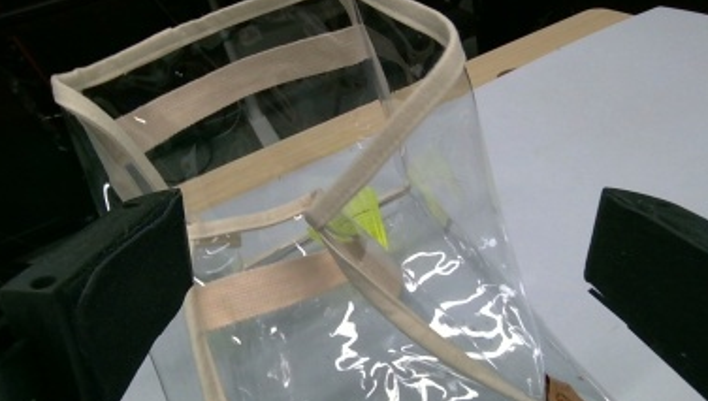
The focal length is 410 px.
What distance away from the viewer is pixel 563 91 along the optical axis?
1.524 feet

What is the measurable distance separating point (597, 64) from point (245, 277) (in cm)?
49.4

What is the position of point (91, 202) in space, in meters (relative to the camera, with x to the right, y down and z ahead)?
(-0.946, 0.007, 1.477)

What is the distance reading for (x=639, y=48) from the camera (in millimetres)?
505

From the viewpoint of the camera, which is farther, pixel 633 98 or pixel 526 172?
pixel 633 98

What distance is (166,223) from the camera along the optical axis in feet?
0.266

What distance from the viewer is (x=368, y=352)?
0.915ft

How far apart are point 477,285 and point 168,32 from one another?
272 mm

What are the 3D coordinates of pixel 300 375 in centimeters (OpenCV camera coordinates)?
(-3.6, 11.8, 27.6)

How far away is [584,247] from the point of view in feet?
1.023

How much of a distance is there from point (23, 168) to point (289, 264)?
1491 mm

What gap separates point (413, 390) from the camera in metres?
0.257

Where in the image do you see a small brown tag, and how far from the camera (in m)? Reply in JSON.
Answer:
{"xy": [563, 394], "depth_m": 0.229}

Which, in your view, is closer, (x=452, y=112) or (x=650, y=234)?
(x=650, y=234)

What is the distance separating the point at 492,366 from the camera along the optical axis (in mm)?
258

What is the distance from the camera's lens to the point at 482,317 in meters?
0.285

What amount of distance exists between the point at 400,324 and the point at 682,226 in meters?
0.138

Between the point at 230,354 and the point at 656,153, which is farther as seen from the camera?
the point at 656,153
